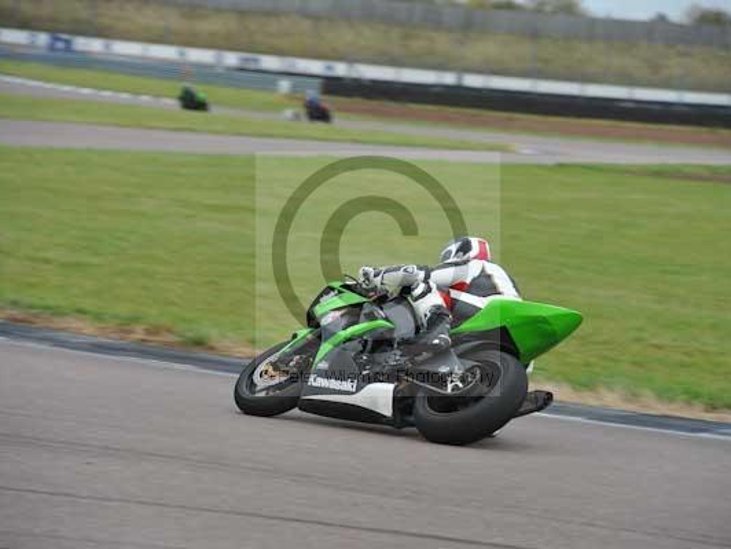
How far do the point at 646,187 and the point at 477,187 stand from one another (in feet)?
18.6

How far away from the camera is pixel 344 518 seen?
9.70 m

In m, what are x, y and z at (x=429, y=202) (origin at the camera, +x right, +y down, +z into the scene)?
(1.21, -1.36, 42.99)

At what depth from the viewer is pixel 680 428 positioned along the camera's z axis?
16456 millimetres

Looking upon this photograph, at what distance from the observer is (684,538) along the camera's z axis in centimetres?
985

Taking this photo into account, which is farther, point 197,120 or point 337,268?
point 197,120

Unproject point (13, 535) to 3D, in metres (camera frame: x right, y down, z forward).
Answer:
(-1.35, 1.00, 8.68)

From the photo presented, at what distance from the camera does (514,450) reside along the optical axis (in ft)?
44.1

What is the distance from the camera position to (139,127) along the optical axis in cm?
5572

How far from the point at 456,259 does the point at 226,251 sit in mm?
17214

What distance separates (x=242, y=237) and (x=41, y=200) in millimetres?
3818

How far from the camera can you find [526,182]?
1901 inches

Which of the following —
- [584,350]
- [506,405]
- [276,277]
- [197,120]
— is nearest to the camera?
[506,405]

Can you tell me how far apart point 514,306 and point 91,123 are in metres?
42.9

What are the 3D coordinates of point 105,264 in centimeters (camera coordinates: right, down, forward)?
(-319, -12, 2774)

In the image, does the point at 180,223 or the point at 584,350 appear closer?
the point at 584,350

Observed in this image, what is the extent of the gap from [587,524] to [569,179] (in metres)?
40.6

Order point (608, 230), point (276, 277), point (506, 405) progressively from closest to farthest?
1. point (506, 405)
2. point (276, 277)
3. point (608, 230)

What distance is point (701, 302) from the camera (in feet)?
96.1

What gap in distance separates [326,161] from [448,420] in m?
36.3

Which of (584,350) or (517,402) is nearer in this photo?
(517,402)

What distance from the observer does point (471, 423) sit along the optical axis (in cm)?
1268

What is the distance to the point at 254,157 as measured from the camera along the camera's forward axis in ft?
160
